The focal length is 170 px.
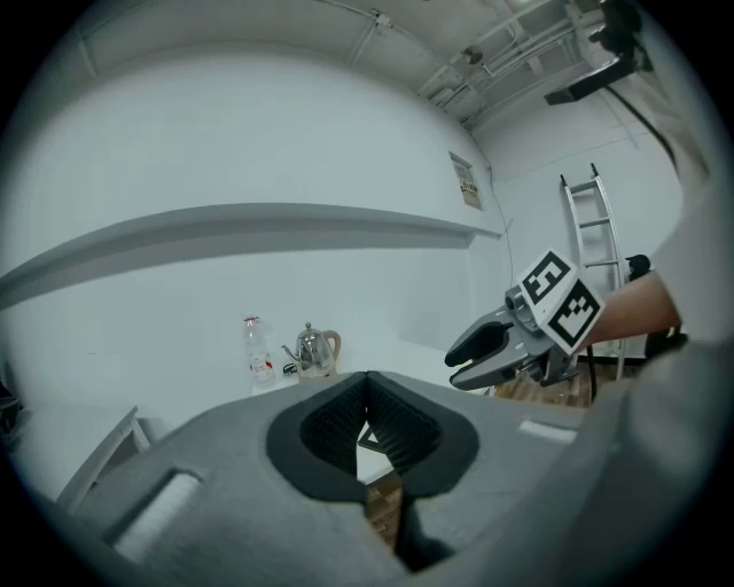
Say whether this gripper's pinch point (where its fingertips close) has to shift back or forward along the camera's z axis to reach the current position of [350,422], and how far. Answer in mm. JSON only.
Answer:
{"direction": "back", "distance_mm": 25}

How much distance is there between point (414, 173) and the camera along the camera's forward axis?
0.94 meters

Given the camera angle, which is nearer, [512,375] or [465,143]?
[512,375]

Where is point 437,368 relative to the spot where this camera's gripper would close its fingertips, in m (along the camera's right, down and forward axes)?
(0.269, 0.248, 0.506)

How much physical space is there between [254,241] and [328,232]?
35.8cm

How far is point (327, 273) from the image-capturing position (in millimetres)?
835

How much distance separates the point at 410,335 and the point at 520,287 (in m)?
0.94

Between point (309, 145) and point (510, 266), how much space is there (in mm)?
2105

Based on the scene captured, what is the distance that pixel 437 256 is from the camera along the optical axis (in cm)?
119.6

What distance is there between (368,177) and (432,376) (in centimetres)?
93.7

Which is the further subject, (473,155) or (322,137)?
(473,155)

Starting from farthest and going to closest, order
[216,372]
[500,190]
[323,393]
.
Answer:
[500,190] > [216,372] > [323,393]

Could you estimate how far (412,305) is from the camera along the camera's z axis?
3.520 feet

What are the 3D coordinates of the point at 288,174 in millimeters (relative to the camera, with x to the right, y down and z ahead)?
(-321, -483, 599)

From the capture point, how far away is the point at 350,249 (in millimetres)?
892

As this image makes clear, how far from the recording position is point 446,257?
1248 millimetres

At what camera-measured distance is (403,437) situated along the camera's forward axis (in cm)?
7.2

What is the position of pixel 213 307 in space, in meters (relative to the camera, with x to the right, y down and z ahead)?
(-0.648, 0.069, 0.595)

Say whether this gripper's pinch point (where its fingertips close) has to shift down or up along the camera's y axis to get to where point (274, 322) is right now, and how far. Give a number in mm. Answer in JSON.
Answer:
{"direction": "down", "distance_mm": 86}

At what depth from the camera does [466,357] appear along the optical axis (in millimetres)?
217

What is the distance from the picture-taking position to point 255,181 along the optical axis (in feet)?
1.77

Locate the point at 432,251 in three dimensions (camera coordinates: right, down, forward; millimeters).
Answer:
(474, -287, 1175)

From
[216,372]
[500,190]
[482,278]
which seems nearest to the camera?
[216,372]

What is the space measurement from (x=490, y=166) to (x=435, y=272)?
1.74 meters

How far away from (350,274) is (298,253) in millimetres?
276

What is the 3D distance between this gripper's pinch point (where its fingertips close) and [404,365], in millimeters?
656

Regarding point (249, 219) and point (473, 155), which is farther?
point (473, 155)
